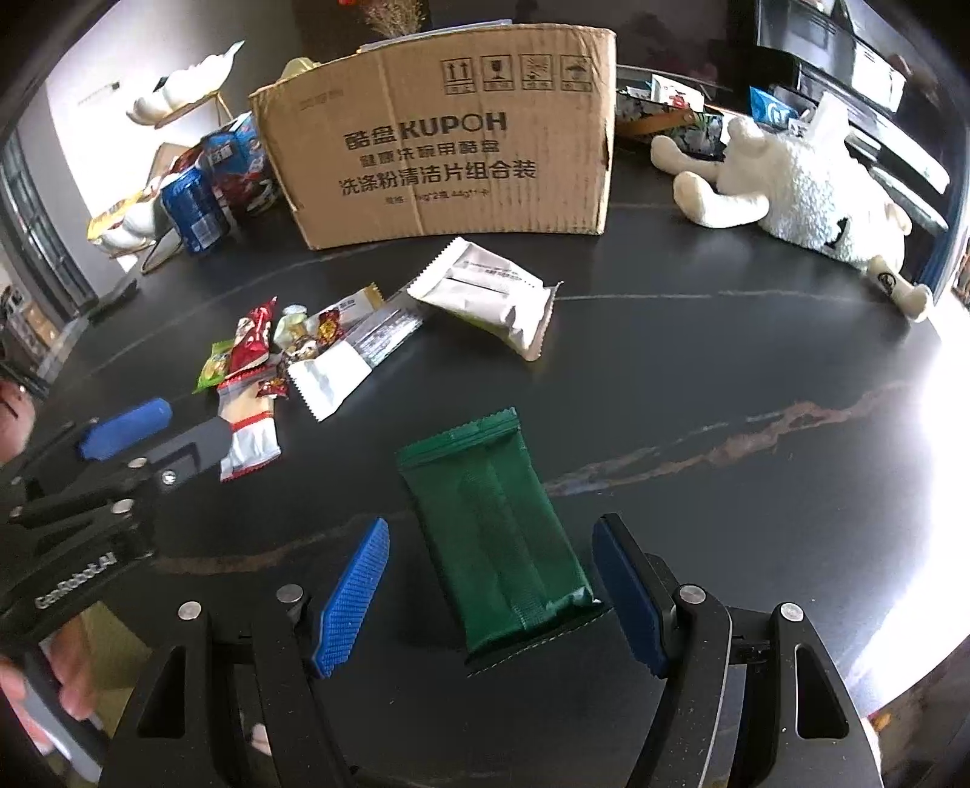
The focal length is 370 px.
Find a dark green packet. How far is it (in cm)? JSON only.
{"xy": [510, 573], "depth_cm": 11.9}
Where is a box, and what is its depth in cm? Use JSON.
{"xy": [486, 130], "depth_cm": 17.2}
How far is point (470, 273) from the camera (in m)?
0.176
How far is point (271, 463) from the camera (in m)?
0.163
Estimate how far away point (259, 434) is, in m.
0.165
